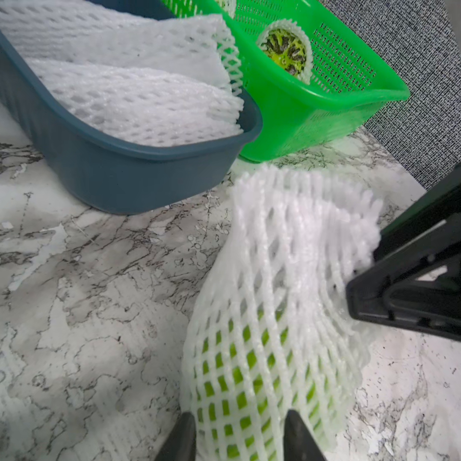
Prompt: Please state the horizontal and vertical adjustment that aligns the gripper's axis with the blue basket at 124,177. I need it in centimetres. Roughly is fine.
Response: 6 centimetres left; 5 centimetres up

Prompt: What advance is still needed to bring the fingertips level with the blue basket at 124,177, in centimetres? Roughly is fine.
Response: about 10 centimetres

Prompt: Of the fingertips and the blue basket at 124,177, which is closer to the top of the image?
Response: the blue basket at 124,177

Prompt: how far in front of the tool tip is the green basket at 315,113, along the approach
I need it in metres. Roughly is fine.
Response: about 0.22 metres

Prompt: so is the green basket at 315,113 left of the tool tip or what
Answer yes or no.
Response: no

